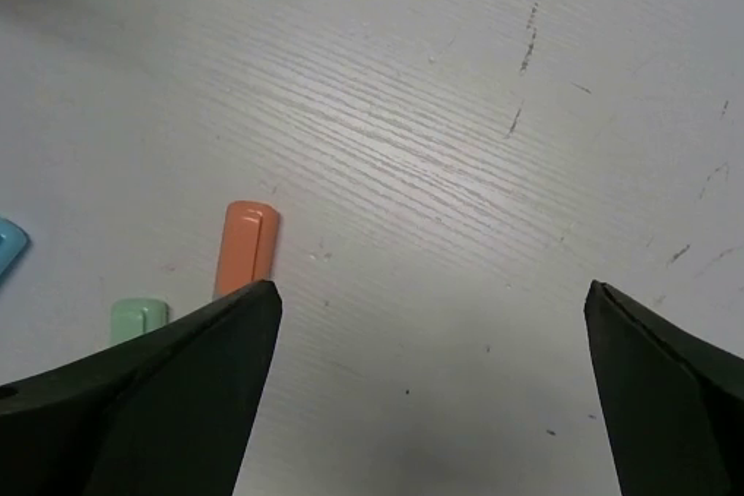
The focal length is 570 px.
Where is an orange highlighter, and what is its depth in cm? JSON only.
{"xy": [253, 223], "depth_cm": 26.6}
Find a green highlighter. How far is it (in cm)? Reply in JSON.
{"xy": [136, 315], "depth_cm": 26.9}
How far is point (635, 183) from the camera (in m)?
0.290
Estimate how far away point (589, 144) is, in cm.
29.0
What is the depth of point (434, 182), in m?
0.285
